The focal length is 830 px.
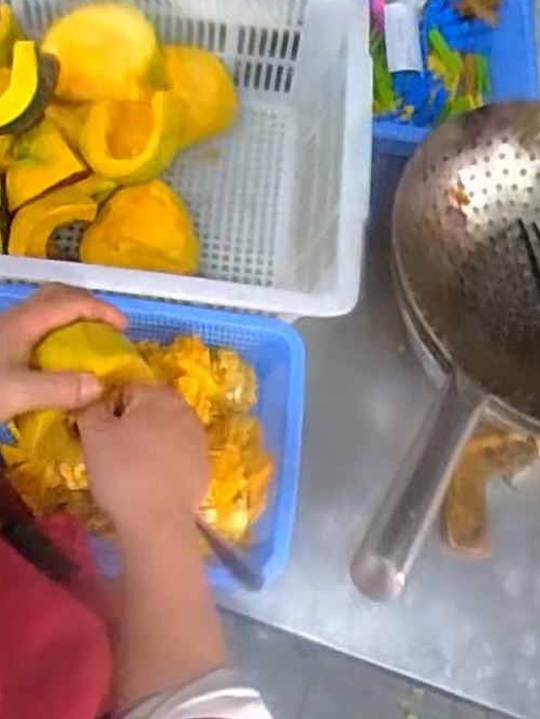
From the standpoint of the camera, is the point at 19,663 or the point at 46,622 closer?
the point at 19,663

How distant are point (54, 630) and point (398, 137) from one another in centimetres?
61.7

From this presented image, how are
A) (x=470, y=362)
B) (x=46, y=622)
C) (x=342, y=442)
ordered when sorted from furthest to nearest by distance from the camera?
(x=342, y=442) > (x=470, y=362) > (x=46, y=622)

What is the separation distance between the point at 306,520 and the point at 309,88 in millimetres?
454

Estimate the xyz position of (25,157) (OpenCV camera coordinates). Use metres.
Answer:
(-0.228, -0.189, 0.743)

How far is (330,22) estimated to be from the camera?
2.587 feet

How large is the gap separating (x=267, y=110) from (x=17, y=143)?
0.30 meters

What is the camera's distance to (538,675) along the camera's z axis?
2.464 feet

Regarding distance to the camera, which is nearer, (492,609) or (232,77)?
(492,609)

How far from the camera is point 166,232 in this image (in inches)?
31.55

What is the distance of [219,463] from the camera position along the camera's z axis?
69.7 cm

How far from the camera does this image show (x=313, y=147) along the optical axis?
880mm

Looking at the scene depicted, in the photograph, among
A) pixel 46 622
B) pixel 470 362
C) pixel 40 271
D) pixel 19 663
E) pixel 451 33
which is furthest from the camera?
pixel 451 33

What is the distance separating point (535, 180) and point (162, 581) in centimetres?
51.8

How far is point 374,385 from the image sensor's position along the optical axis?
32.47 inches

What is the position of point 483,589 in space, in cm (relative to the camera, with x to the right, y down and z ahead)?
(18.4, 19.7, 76.0)

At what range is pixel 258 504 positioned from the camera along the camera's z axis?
0.70 meters

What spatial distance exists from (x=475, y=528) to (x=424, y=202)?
294 mm

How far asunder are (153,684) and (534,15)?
83.6 cm

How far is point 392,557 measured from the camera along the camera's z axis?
47.1 centimetres

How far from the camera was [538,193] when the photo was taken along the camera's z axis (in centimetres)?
77.0

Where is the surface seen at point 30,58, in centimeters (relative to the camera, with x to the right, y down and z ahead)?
(-21.1, -26.5, 69.2)

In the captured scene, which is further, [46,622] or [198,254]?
[198,254]
